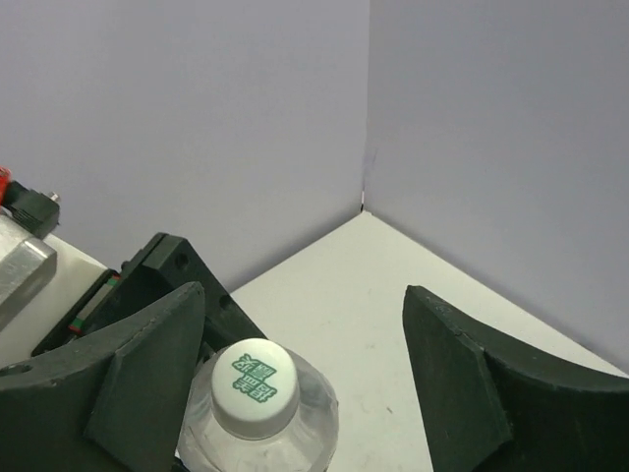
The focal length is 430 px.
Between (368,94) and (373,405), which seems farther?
(368,94)

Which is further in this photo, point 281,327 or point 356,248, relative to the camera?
point 356,248

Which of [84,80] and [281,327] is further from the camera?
[281,327]

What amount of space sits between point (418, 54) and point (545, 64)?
223 mm

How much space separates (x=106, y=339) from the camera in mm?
90

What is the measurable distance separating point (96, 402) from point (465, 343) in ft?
0.24

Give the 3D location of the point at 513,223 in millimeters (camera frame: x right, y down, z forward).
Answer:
(362, -22, 776)

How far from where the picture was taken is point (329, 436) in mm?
174

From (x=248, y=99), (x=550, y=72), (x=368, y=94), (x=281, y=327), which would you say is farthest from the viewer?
(x=368, y=94)

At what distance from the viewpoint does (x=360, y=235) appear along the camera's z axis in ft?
3.33

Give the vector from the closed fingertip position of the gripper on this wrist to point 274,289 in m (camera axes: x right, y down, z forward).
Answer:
(-0.079, 0.094, 0.749)

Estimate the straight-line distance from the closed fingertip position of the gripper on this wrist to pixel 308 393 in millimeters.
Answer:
43

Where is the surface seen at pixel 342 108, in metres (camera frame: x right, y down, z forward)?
(0.057, -0.257, 0.863)

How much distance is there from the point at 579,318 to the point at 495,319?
14.0cm

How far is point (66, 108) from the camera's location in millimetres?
522

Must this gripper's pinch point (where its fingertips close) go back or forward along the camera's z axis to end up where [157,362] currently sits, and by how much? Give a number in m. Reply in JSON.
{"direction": "back", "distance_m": 0.047}

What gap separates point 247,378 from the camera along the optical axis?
0.463 ft

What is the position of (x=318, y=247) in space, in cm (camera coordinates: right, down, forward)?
(1.0, 2.6, 99.2)

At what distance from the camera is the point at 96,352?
8.2 centimetres

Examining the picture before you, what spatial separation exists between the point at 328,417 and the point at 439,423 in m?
0.08

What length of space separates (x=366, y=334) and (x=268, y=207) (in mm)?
312

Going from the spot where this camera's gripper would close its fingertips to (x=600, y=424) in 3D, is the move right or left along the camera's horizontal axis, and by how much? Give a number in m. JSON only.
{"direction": "right", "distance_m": 0.039}

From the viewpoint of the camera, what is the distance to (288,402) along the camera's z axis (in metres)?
0.14

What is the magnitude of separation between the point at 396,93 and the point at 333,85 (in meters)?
0.13

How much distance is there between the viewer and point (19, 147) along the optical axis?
50.8cm

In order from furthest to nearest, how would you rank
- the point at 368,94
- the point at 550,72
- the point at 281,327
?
the point at 368,94, the point at 281,327, the point at 550,72

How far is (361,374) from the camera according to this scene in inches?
29.40
